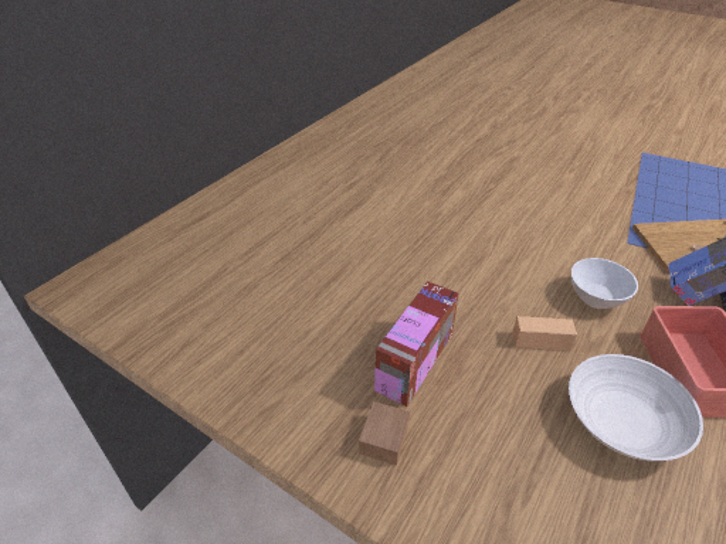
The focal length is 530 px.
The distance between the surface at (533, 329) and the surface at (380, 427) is 9.2 in.
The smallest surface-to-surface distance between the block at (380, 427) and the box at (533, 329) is 7.1 in.
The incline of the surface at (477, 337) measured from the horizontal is 0°.
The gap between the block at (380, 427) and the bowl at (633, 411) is 6.8 in.
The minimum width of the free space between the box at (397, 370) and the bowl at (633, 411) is 5.8 in.
